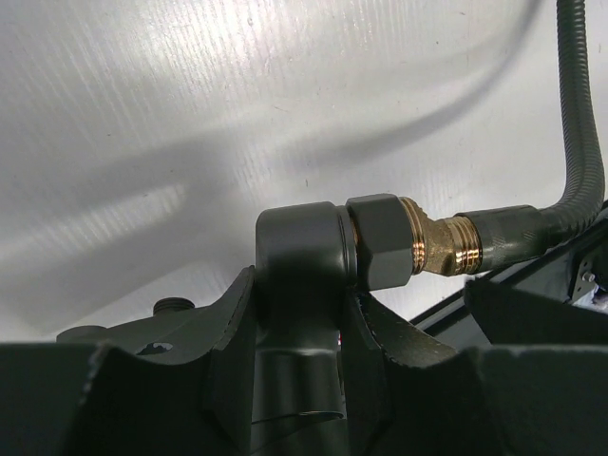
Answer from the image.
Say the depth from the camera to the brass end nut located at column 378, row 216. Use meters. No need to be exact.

0.11 m

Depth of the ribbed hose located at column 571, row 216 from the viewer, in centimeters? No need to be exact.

13 cm

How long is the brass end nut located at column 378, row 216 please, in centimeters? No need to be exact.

3 cm

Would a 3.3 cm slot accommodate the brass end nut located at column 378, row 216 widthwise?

Yes

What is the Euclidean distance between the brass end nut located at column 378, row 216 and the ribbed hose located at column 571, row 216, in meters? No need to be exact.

0.07 m

